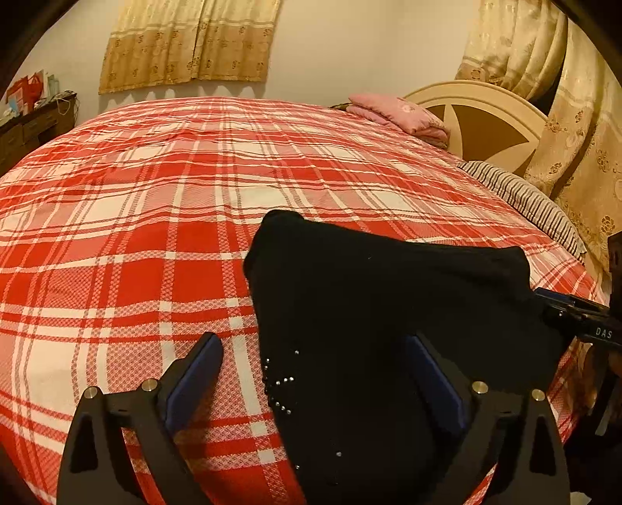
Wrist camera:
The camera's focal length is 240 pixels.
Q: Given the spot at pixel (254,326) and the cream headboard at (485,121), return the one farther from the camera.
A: the cream headboard at (485,121)
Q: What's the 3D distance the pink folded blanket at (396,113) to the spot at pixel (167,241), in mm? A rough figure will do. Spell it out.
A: one thousand two hundred ninety-eight millimetres
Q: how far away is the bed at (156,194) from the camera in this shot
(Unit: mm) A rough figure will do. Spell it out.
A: one hundred eighty-seven millimetres
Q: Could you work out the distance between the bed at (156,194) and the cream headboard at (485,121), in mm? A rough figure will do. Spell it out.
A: one thousand five hundred seven millimetres
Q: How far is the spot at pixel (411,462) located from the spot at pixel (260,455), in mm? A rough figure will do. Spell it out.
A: sixty-five millimetres
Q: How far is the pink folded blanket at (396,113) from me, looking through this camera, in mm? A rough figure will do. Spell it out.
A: one thousand seventeen millimetres
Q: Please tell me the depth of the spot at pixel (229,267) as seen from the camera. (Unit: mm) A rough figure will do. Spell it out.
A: one hundred forty-eight millimetres
